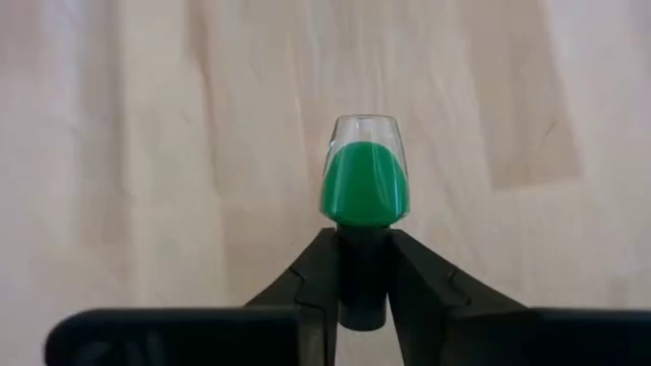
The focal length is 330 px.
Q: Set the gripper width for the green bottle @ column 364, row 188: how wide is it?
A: 0.9 in
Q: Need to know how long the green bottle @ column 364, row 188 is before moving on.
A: 1.3 in
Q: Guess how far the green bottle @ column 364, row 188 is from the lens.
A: 3.4 in
